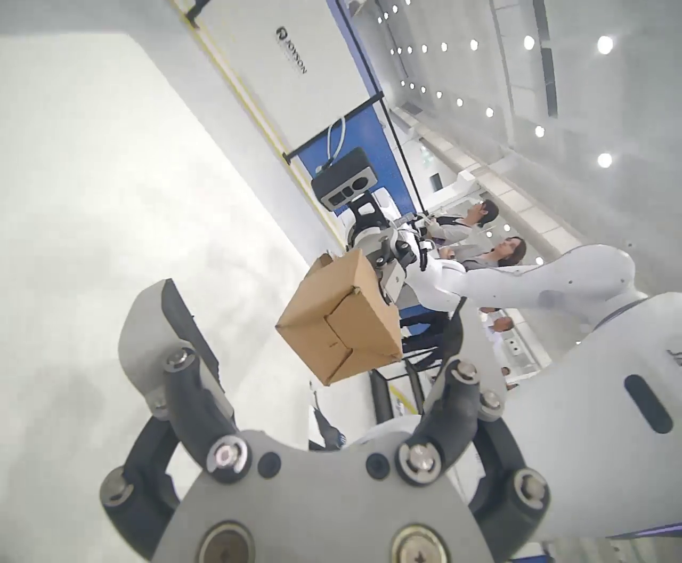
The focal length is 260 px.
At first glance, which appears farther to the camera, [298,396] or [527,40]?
[527,40]

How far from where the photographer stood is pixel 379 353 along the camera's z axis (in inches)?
8.59

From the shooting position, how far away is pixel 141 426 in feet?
0.690

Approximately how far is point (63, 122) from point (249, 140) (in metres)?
2.325

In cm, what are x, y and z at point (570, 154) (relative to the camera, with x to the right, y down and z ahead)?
(390.5, -209.4, 376.1)

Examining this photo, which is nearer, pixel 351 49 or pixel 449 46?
pixel 351 49

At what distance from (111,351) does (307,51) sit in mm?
2954

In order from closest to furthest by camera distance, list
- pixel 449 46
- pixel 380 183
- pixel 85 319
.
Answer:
1. pixel 85 319
2. pixel 380 183
3. pixel 449 46

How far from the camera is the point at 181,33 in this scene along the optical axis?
185.5 centimetres

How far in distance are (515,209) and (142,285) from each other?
6229mm

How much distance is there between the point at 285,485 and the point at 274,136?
3.200 metres

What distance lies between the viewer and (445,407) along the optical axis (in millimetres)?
68

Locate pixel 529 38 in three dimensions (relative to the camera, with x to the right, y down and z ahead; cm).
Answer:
(298.9, -363.4, 331.5)

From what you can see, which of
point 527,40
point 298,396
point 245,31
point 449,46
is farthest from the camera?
point 449,46

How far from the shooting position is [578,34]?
2.650 m

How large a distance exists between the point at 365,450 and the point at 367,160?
25.6 cm

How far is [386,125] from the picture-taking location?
268.5 centimetres

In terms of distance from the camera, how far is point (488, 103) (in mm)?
4776

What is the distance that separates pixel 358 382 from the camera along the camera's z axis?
2.251 meters

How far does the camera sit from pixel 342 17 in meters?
2.056

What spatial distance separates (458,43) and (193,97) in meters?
5.679

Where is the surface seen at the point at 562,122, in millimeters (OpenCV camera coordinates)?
(3642, -2515, 3603)

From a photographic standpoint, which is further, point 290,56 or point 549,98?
point 549,98
